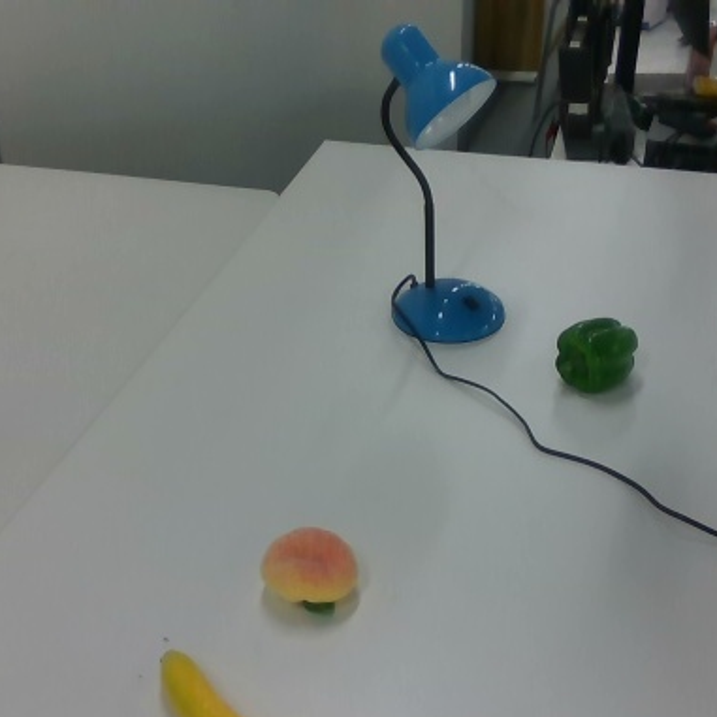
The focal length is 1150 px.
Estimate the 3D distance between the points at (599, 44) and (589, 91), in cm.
4.2
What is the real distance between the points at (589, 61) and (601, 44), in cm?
3.8
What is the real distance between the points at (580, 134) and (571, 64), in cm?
7.6
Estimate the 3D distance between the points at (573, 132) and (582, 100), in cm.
3.3
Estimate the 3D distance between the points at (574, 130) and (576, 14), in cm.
10.4
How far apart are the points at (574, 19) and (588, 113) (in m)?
0.089
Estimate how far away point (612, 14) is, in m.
0.996
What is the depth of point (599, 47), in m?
0.986
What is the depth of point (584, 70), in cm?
96.6
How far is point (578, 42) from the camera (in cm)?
95.2
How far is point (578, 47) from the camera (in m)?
0.951
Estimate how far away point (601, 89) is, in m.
1.049
